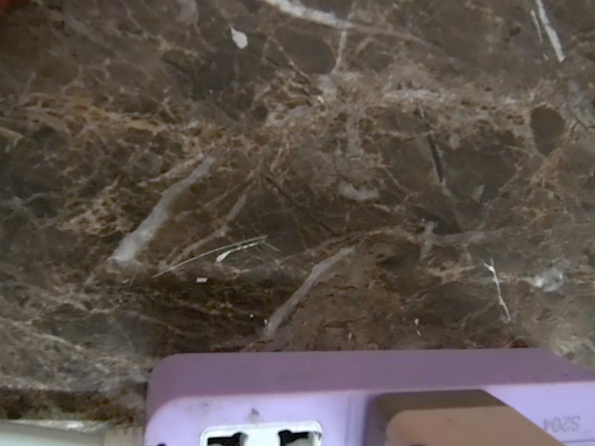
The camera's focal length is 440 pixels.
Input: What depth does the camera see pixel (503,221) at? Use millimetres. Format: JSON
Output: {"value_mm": 173}
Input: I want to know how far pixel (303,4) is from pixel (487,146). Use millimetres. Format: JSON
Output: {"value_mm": 83}
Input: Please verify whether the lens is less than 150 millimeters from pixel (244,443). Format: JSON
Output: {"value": true}
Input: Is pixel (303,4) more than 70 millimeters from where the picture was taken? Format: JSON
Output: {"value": true}
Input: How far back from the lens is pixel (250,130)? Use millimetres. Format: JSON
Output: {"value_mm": 143}
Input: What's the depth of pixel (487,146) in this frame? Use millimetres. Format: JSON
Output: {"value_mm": 168}
